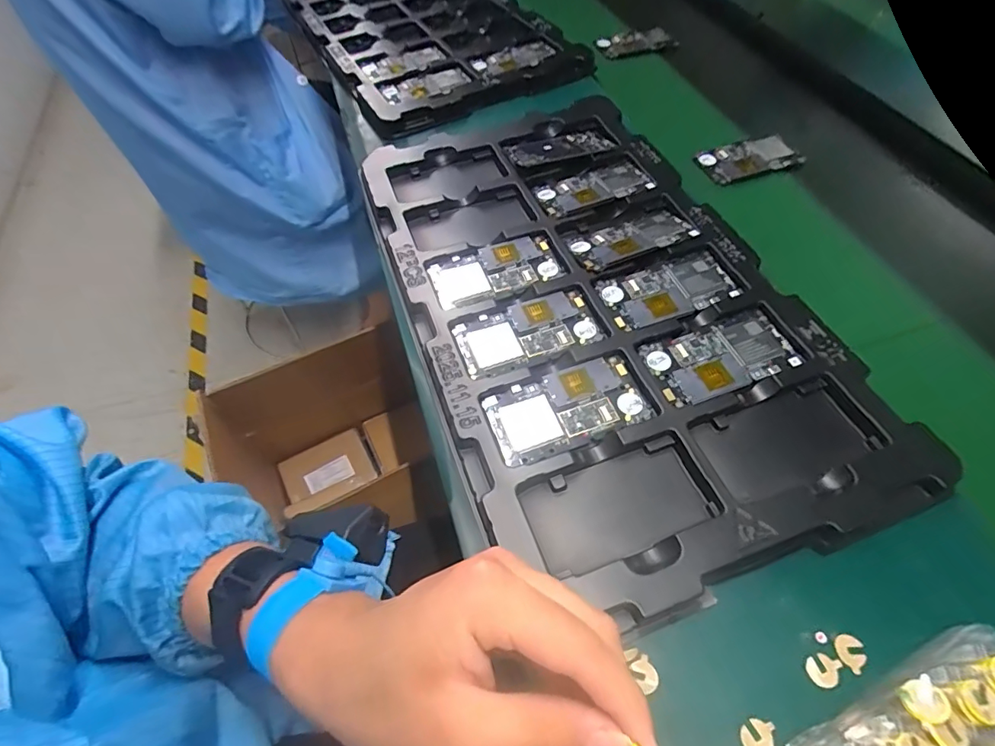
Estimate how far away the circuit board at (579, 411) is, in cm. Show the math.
Endpoints: (493, 436), (636, 381)
Actual span ≈ 12.5 cm
Apparent span = √((636 − 493)² + (436 − 381)²) = 153 px
Focal length ≈ 490 px
Distance from the camera = focal length × actual span / apparent span = 490 × 12.5 / 153 = 40.0 cm
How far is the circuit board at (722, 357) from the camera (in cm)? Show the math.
Endpoints: (657, 379), (786, 336)
Actual span ≈ 11.6 cm
Apparent span = √((786 − 657)² + (379 − 336)²) = 136 px
Distance from the camera = focal length × actual span / apparent span = 490 × 11.6 / 136 = 41.8 cm
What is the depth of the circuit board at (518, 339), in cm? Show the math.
Endpoints: (459, 353), (589, 309)
Actual span ≈ 12.4 cm
Apparent span = √((589 − 459)² + (353 − 309)²) = 137 px
Distance from the camera = focal length × actual span / apparent span = 490 × 12.4 / 137 = 44.4 cm
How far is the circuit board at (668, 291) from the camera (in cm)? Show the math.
Endpoints: (607, 308), (726, 271)
Actual span ≈ 11.8 cm
Apparent span = √((726 − 607)² + (308 − 271)²) = 125 px
Distance from the camera = focal length × actual span / apparent span = 490 × 11.8 / 125 = 46.3 cm
